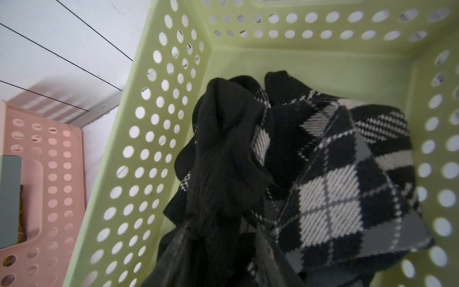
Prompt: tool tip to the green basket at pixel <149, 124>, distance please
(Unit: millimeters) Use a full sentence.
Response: The distance from the fingertips to the green basket at pixel <149, 124> is 98 millimeters.

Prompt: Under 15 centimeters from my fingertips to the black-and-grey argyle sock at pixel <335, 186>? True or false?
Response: True

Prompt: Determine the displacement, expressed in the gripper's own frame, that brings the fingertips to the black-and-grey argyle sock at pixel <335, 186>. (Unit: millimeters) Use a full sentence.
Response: Using the gripper's own axes, the move from the fingertips to the black-and-grey argyle sock at pixel <335, 186> is 60 millimeters to the right, 30 millimeters up and 5 millimeters forward.

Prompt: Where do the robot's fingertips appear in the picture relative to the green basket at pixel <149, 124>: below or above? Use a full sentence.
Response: In the picture, the robot's fingertips are below the green basket at pixel <149, 124>.

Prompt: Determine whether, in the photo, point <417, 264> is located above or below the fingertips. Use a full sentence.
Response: Point <417, 264> appears below the fingertips in the photo.

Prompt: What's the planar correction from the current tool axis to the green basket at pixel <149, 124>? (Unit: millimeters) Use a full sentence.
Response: Aligning the claw with the green basket at pixel <149, 124> in the gripper frame takes 63 millimeters to the left and 41 millimeters up.

